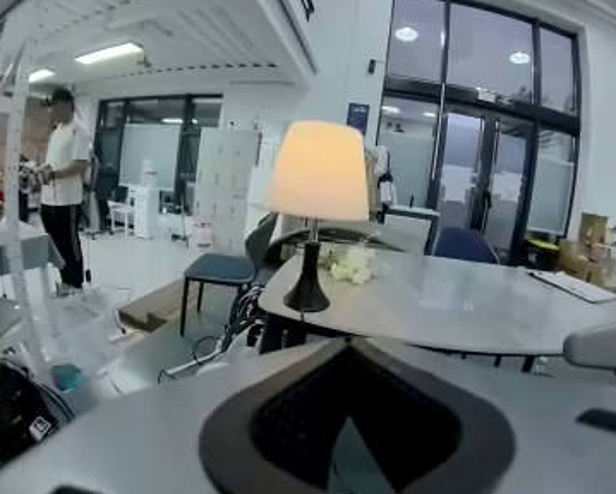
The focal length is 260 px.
In this image, the depth of the lamp at (320, 172) is roughly 0.42 meters.
The point at (479, 71) is at a depth of 3.01 meters.
The point at (479, 71) and the lamp at (320, 172) sit about 4.56 meters from each other.
The camera is separated from the point at (501, 88) by 2.98 meters.
Looking through the camera, the point at (534, 74) is about 2.79 meters away.
As the crow flies, the point at (440, 124) to the point at (501, 88) is 1.31 meters.
